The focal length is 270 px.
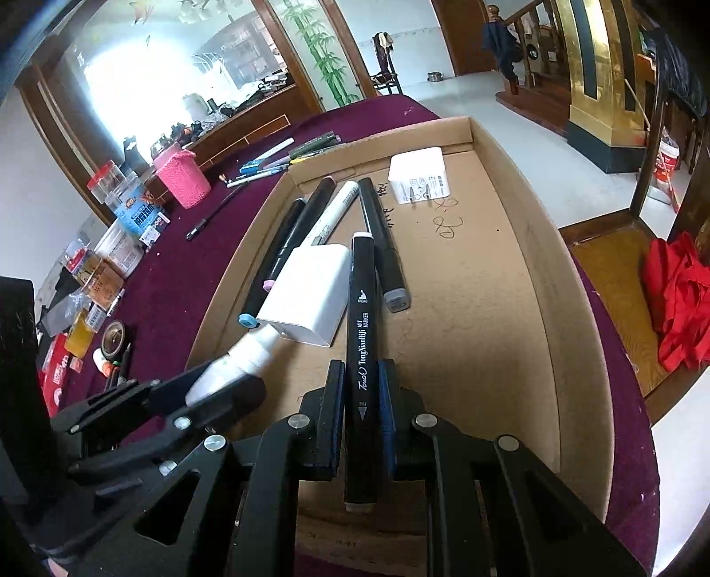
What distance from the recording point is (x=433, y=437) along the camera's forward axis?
7.1 cm

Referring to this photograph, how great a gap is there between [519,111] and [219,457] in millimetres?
2981

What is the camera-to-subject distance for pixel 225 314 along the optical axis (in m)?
0.183

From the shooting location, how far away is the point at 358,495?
8.7cm

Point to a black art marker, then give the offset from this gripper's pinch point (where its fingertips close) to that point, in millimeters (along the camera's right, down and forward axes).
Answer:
[364,337], offset (3, -19, -2)

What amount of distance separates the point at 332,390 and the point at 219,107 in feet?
4.630

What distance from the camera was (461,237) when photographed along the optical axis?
16.5 cm

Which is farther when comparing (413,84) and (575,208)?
(413,84)

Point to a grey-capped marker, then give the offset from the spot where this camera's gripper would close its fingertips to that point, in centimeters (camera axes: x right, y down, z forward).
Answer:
(384,258), offset (1.6, -6.2, 3.3)

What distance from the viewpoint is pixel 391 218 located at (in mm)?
202

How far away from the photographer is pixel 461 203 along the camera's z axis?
0.184 m

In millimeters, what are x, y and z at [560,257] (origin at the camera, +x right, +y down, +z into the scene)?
(89, -19, 94)

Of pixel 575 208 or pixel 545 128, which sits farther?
pixel 545 128

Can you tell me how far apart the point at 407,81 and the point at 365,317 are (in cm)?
469.6

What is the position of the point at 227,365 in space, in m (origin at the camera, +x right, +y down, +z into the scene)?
(-0.068, 0.034, 0.129)

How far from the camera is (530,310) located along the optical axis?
120 millimetres

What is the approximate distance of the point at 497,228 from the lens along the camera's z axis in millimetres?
158

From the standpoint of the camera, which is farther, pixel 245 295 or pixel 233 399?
pixel 245 295

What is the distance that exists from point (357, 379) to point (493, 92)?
378.3 centimetres
